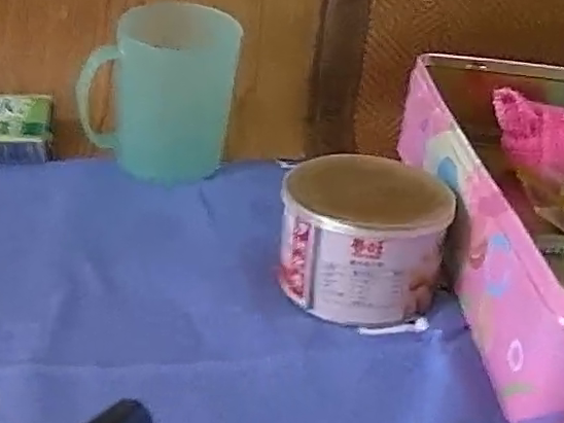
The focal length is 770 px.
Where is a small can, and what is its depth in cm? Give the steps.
Position in the image: (364, 255)
Edges: (281, 226), (443, 257)
Size in the image = √((443 − 281)² + (257 − 226)²) = 165 px
Physical size ≈ 7.6 cm
Depth = focal length × physical size ÷ size in the image = 770 × 7.6 ÷ 165 = 35.5 cm
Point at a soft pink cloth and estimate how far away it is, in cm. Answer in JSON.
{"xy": [544, 132], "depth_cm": 48.9}
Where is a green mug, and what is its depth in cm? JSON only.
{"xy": [174, 106], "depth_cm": 44.6}
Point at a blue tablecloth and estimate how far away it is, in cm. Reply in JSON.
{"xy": [56, 307], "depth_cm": 33.4}
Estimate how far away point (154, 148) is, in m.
0.456
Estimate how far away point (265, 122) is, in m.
0.555
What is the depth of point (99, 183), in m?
0.447
